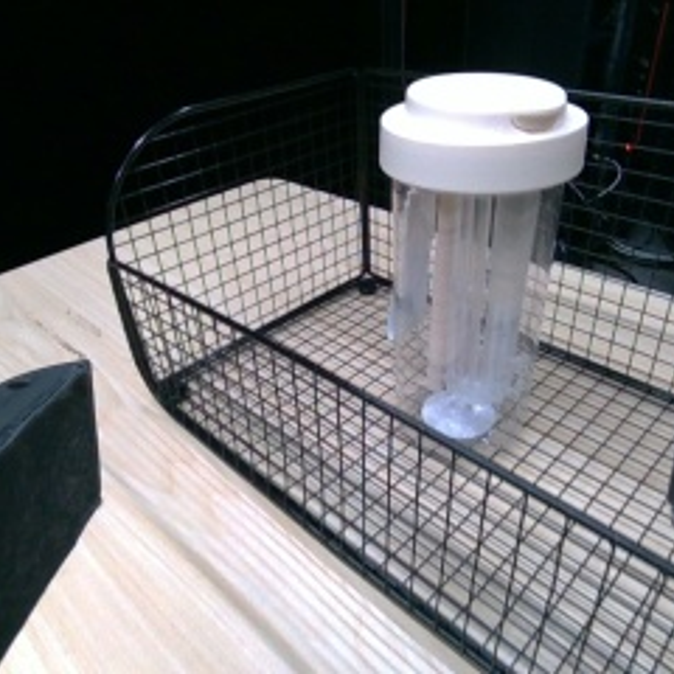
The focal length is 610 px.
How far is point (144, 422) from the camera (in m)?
0.37
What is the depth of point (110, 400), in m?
0.39
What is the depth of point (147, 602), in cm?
26.9
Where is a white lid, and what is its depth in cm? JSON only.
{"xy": [487, 130], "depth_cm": 22.7}
